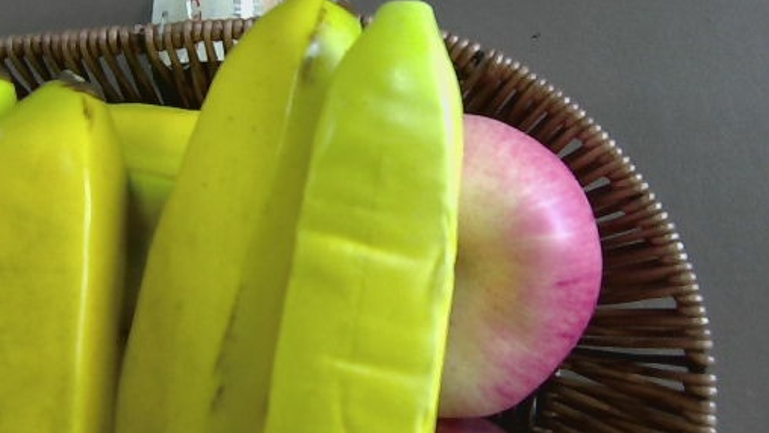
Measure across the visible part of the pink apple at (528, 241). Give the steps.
Actual size ≈ 6.8 cm
Endpoints: (514, 405), (538, 143)
Size in the image = √((538 − 514)² + (405 − 143)²) = 263 px
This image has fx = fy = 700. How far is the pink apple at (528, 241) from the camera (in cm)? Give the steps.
Depth = focal length × actual size / size in the image = 700 × 6.8 / 263 = 18.1 cm
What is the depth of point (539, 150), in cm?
18.1
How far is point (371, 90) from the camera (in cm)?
14.6
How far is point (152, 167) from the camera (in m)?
0.194
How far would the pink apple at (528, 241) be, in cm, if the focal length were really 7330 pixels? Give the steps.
Depth = focal length × actual size / size in the image = 7330 × 6.8 / 263 = 189.5 cm
